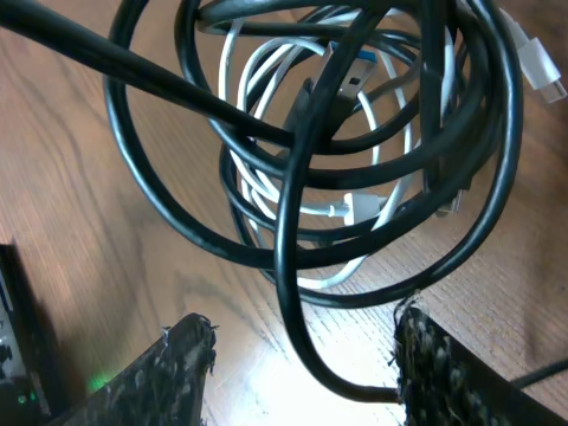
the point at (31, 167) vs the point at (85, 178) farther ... The point at (31, 167).
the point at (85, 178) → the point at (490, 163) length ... 38.8 centimetres.
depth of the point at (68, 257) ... 40.6 centimetres.
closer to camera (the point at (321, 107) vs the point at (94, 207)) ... The point at (321, 107).
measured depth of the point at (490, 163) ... 21.0 centimetres.
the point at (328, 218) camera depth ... 25.6 centimetres.
